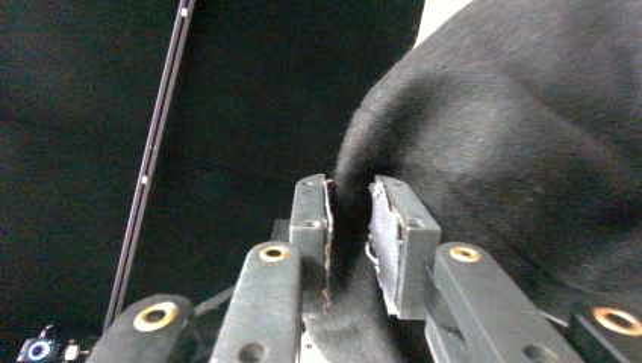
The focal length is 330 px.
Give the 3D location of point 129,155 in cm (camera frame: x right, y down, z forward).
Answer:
(-63.9, -8.7, 109.5)

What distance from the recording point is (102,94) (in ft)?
3.372

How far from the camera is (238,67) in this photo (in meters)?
1.141

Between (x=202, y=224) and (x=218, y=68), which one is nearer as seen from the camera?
(x=218, y=68)

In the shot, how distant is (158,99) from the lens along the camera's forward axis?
1063 millimetres

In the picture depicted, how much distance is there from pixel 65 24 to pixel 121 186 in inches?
19.98

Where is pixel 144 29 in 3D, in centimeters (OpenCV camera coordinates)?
(-54.7, -47.2, 101.6)

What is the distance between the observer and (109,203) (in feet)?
3.670

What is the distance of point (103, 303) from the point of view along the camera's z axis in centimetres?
120.8

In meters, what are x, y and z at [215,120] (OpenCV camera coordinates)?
(-0.372, -0.217, 1.168)

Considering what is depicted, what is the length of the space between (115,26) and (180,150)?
419 mm

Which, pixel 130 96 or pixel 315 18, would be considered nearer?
pixel 130 96

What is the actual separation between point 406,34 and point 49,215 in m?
1.414

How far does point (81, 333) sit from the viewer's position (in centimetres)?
121.4

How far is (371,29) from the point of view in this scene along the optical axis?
1.224m

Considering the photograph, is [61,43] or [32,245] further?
[32,245]

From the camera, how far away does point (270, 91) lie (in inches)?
47.10

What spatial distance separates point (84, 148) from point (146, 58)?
35.5 centimetres

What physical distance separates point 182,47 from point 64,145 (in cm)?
48.6

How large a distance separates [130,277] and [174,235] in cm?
22.7

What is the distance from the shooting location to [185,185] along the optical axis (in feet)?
3.920
